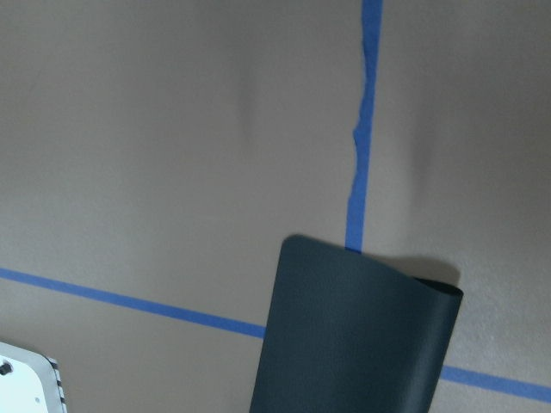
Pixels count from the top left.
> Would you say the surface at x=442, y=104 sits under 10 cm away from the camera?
No
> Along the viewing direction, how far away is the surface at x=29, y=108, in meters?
0.288 m
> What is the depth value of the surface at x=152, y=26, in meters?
0.236 m
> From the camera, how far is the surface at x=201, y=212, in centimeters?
26.1 cm
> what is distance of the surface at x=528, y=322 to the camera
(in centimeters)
21.1 cm
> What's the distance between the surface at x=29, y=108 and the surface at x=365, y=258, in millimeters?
258 mm
